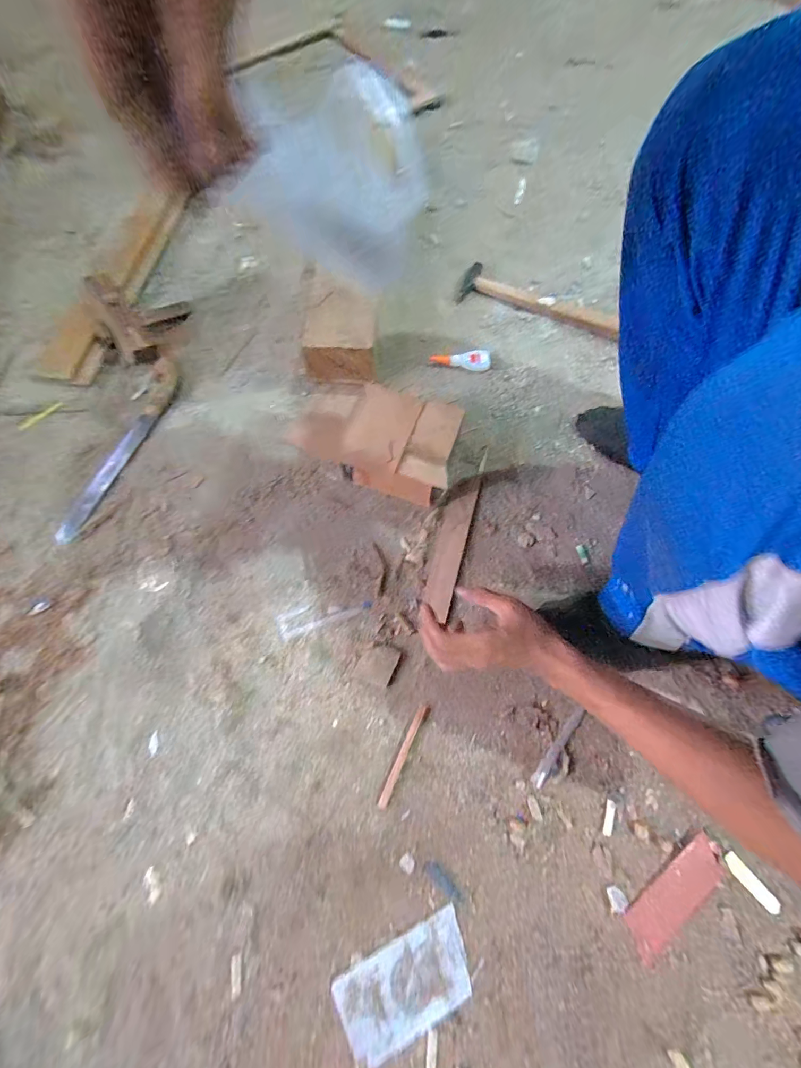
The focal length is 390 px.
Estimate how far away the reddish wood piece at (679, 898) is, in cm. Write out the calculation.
Edges: (718, 848), (635, 945)
True size ≈ 13.5 cm
Size in the image = √((718 - 635)² + (945 - 848)²) = 128 px
Depth = focal length × true size / size in the image = 390 × 13.5 / 128 = 41.1 cm
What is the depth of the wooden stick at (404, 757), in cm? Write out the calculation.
Edges: (424, 706), (379, 809)
True size ≈ 13.6 cm
Size in the image = √((424 - 379)² + (809 - 706)²) = 112 px
Depth = focal length × true size / size in the image = 390 × 13.6 / 112 = 47.4 cm
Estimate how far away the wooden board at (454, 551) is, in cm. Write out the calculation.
Edges: (476, 480), (439, 621)
True size ≈ 21.3 cm
Size in the image = √((476 - 439)² + (621 - 480)²) = 146 px
Depth = focal length × true size / size in the image = 390 × 21.3 / 146 = 56.9 cm
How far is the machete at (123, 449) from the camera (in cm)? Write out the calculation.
Edges: (175, 362), (69, 543)
True size ≈ 33.5 cm
Size in the image = √((175 - 69)² + (543 - 362)²) = 210 px
Depth = focal length × true size / size in the image = 390 × 33.5 / 210 = 62.2 cm
